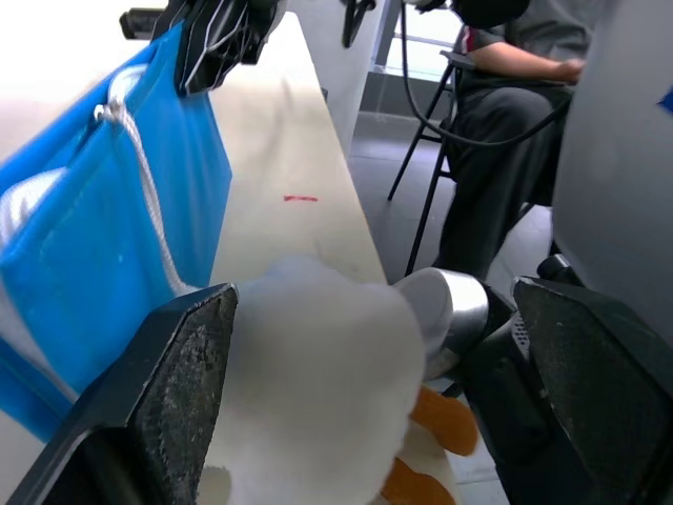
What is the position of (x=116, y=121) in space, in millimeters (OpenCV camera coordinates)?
(-52, -31, 97)

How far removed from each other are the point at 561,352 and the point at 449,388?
0.274 meters

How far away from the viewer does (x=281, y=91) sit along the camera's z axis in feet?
1.223

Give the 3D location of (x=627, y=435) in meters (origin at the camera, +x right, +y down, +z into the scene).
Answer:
(0.045, 0.028, 0.063)

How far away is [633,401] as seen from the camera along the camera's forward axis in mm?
62

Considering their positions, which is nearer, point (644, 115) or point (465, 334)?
point (644, 115)

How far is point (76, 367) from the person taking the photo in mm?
75

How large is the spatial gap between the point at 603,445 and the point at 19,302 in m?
0.097

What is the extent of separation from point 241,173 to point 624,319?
8.96 inches

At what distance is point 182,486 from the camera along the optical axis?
0.066m

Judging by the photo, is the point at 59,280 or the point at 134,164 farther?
the point at 134,164

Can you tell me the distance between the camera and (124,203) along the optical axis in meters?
0.095

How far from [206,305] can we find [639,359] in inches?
2.88

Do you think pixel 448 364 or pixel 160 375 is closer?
pixel 160 375

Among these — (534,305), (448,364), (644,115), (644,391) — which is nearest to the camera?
(644,391)

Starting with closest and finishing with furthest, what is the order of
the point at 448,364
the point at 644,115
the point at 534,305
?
1. the point at 534,305
2. the point at 644,115
3. the point at 448,364

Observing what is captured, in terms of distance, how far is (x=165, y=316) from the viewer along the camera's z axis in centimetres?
7.1

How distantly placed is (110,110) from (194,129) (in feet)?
0.236

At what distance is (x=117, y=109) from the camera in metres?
0.099

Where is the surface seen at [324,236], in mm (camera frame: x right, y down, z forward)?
(-7, -9, 222)

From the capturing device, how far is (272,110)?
0.338 metres

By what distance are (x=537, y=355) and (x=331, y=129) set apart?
267mm

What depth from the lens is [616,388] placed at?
66 millimetres
